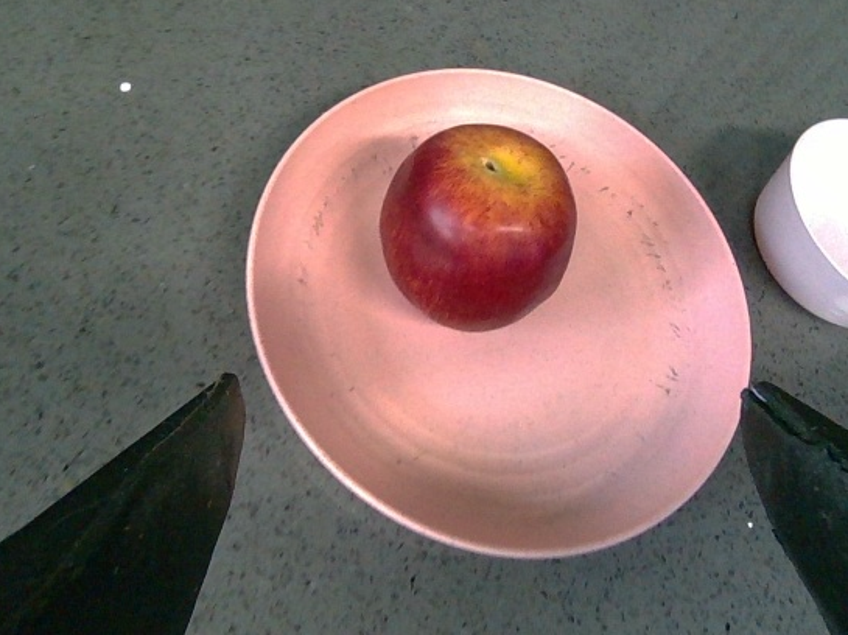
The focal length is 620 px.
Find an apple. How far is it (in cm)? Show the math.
Pixel: (480, 214)
Endpoints: (478, 125), (478, 330)
Size in pixels = 330 - 125 = 205 px
Actual size ≈ 8.0 cm
Depth = focal length · actual size / size in pixels = 620 · 8.0 / 205 = 24.2 cm
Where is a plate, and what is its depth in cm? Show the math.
Pixel: (551, 433)
Endpoints: (310, 126), (684, 500)
Size in pixels = √((684 - 310)² + (500 - 126)²) = 529 px
Actual size ≈ 21.6 cm
Depth = focal length · actual size / size in pixels = 620 · 21.6 / 529 = 25.3 cm
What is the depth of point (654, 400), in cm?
27.3
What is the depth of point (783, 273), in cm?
31.8
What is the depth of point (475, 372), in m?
0.266
